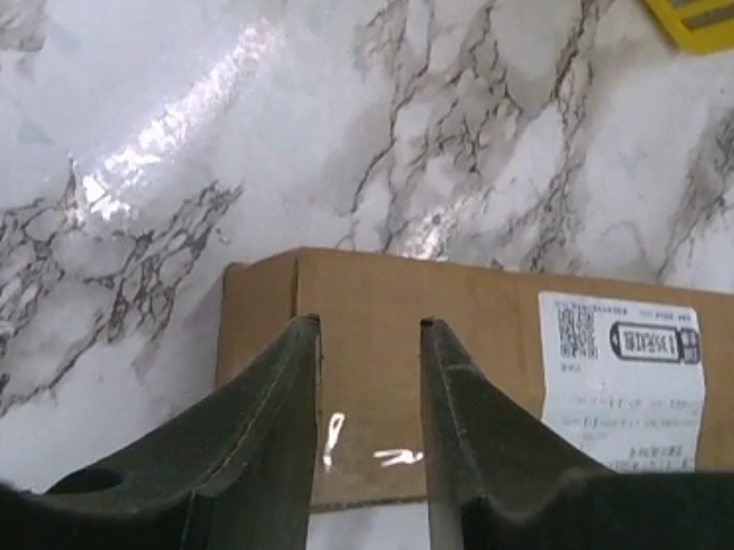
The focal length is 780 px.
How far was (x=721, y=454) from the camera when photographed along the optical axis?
283 millimetres

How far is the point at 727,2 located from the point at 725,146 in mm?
93

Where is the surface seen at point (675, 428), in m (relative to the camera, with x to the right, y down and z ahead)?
(0.109, 0.054, 0.270)

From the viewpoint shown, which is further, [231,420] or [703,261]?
[703,261]

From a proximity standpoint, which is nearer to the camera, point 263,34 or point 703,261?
point 263,34

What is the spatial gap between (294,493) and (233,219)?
0.588ft

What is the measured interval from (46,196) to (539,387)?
17.1 cm

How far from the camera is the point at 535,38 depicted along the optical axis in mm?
360

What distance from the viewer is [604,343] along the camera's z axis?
10.19 inches

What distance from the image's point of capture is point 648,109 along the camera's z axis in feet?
1.283

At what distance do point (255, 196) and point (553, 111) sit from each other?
156mm

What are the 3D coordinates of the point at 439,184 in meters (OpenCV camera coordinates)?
(0.031, -0.039, 0.327)

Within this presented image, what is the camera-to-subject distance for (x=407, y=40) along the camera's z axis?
0.326 m

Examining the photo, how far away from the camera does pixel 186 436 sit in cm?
9.1

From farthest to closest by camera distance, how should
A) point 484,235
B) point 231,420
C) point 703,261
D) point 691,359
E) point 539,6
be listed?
point 703,261
point 539,6
point 484,235
point 691,359
point 231,420

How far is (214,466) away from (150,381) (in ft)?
0.637

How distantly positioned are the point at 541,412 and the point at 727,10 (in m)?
0.239

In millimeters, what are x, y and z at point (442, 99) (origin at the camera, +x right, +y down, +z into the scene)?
(33, -76, 331)

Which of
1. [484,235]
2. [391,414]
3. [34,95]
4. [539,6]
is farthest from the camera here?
[539,6]

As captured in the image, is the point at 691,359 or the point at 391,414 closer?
the point at 391,414

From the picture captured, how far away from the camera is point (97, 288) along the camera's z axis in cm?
26.0

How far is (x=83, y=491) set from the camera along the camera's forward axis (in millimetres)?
72

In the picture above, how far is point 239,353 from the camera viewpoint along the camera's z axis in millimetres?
253
